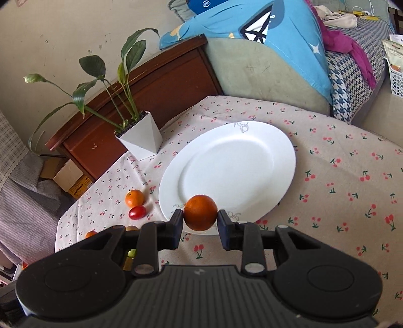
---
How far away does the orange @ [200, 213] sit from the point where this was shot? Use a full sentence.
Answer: The distance from the camera to the orange @ [200, 213] is 13.5 centimeters.
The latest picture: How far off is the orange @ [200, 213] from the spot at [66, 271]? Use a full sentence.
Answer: From the spot at [66, 271] to the orange @ [200, 213] it is 10.1 centimeters.
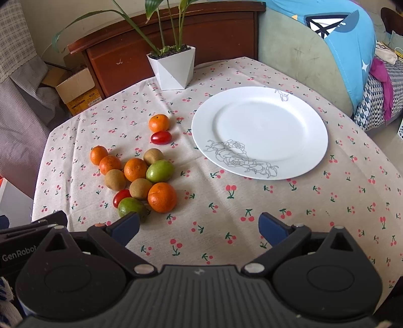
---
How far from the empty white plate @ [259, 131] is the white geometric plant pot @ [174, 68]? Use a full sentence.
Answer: The distance of the white geometric plant pot @ [174, 68] from the empty white plate @ [259, 131] is about 21.3 centimeters.
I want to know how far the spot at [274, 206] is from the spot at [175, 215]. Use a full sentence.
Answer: The actual distance between the spot at [274, 206] and the spot at [175, 215] is close to 11.1 centimeters.
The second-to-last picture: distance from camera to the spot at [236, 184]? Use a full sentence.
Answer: The spot at [236, 184] appears at a camera distance of 24.2 centimeters.
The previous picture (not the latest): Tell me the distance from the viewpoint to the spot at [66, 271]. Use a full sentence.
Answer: Seen from the camera, the spot at [66, 271] lies at a depth of 4.5 centimeters.
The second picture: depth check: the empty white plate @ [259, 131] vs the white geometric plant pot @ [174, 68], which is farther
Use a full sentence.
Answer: Comparing the white geometric plant pot @ [174, 68] and the empty white plate @ [259, 131], the more distant object is the white geometric plant pot.
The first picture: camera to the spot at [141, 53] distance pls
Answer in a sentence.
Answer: The distance between the camera and the spot at [141, 53] comes out to 35.1 centimeters.
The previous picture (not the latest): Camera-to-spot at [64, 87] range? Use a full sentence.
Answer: The camera sees the spot at [64, 87] at a depth of 60.5 centimeters.
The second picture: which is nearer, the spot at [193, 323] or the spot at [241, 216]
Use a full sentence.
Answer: The nearer to the camera, of the spot at [193, 323] and the spot at [241, 216], is the spot at [193, 323].
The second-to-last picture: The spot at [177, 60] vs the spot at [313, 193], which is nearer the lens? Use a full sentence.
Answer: Comparing how far the spot at [177, 60] and the spot at [313, 193] are from the camera, the nearer is the spot at [313, 193].
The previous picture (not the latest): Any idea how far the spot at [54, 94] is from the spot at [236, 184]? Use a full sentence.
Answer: In the real scene, the spot at [54, 94] and the spot at [236, 184] are separated by 84.1 centimeters, point to point.
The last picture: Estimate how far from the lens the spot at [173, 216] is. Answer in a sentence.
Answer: The distance between the camera and the spot at [173, 216] comes out to 20.3 centimeters.
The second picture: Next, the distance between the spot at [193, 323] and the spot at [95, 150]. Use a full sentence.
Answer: The actual distance between the spot at [193, 323] and the spot at [95, 150] is close to 27.0 centimeters.
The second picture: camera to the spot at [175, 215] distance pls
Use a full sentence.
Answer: The range from the camera to the spot at [175, 215] is 20.3 centimeters.
